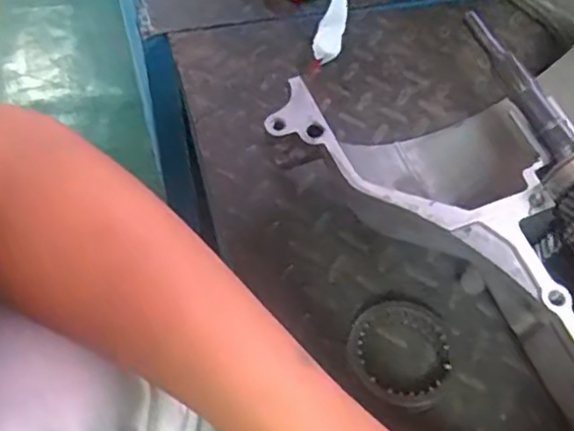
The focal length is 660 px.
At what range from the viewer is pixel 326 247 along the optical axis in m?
0.486

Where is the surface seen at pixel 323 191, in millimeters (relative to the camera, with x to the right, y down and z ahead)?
(29, -19, 513)

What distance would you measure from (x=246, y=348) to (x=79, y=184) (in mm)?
110

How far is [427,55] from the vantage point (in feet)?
2.060

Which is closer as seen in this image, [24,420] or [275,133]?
[24,420]

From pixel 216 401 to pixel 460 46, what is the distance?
47.4 centimetres

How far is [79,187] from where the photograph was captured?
0.310 m

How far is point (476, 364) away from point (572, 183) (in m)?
0.146

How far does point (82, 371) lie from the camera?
329mm

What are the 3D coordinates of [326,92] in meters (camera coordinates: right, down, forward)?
(0.035, -0.110, 0.582)

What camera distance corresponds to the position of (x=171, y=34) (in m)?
0.631

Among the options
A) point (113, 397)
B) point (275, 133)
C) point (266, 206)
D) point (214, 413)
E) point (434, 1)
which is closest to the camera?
point (214, 413)

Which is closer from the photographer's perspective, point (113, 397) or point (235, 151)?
point (113, 397)

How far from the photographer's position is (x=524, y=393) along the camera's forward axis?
422mm

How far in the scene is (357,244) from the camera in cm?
48.6

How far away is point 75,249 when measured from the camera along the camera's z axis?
1.013 feet

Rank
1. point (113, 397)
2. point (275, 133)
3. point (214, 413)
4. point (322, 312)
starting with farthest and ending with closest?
1. point (322, 312)
2. point (275, 133)
3. point (113, 397)
4. point (214, 413)

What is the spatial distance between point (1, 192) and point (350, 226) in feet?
0.854

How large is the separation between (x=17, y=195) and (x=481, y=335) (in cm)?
31.0

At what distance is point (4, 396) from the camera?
31.6cm

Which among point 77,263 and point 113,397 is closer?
point 77,263

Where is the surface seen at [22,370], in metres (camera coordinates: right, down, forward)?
(-0.126, 0.074, 0.317)

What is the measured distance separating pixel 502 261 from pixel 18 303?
25.0cm
